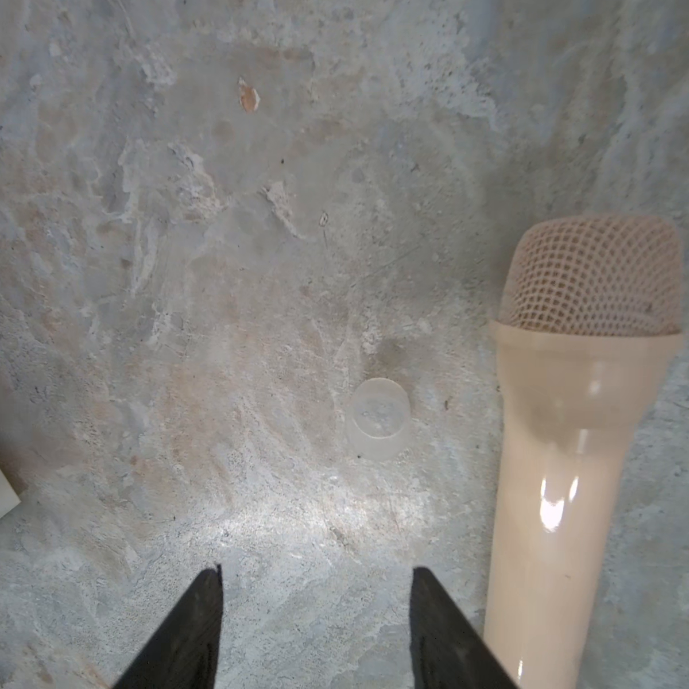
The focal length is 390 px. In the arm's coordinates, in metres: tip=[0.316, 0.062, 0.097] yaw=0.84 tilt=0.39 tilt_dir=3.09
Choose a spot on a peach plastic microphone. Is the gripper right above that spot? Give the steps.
Peach plastic microphone: pixel (575, 453)
Going straight down, the gripper lands at: (349, 457)
Gap right in the picture ≈ 0.073 m
Gap up in the picture ≈ 0.023 m
Picture right, in the arm's axes = (cos(yaw), sin(yaw)) = (cos(0.84), sin(0.84)) = (0.667, 0.745)
Picture up, in the arm's axes = (-sin(yaw), cos(yaw)) = (-0.745, 0.667)
Move = gap right × picture right + gap up × picture up = 0.073 × (0.667, 0.745) + 0.023 × (-0.745, 0.667) = (0.032, 0.070) m
New position = tip + move = (0.316, 0.062) + (0.032, 0.070) = (0.348, 0.132) m
Length of the move = √(0.032² + 0.070²) = 0.077 m
Lined up (within 0.02 m)? 0.077 ≥ 0.02, so no
